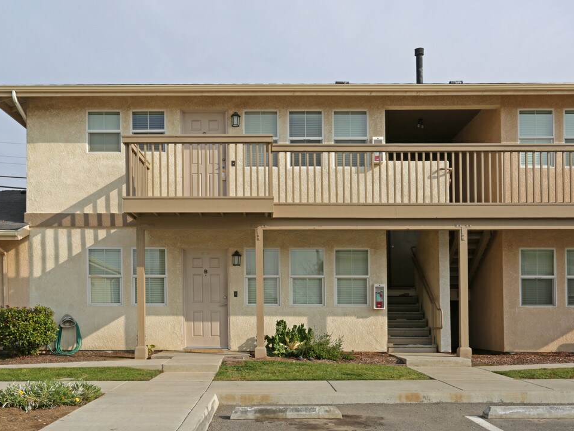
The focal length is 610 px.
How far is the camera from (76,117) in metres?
13.3

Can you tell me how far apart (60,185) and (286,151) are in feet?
16.7

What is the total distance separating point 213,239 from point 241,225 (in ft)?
4.40

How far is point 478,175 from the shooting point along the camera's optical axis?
1443cm

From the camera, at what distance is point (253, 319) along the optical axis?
1320 centimetres

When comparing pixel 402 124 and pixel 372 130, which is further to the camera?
pixel 402 124

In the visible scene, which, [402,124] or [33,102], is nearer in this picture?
[33,102]

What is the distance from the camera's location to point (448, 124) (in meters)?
16.2

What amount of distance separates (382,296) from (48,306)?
23.5 feet

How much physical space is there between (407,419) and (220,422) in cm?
229

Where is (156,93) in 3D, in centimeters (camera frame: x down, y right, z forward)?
(-254, -270, 1278)

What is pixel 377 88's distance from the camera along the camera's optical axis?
42.0ft

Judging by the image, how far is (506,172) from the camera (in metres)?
13.2

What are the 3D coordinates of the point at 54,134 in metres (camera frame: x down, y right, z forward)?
(-1.74, -5.05, 13.32)

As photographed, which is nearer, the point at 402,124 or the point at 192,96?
the point at 192,96

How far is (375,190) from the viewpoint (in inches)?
519

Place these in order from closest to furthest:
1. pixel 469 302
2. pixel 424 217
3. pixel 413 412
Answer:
pixel 413 412, pixel 424 217, pixel 469 302

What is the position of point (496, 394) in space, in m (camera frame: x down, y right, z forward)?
(2.50, 2.92, 8.58)

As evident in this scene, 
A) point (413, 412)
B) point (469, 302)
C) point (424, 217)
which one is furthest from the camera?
point (469, 302)

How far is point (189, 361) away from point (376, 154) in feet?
18.7

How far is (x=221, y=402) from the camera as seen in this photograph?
8343mm

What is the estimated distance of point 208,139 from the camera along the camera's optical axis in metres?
11.6

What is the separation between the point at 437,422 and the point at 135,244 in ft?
26.2
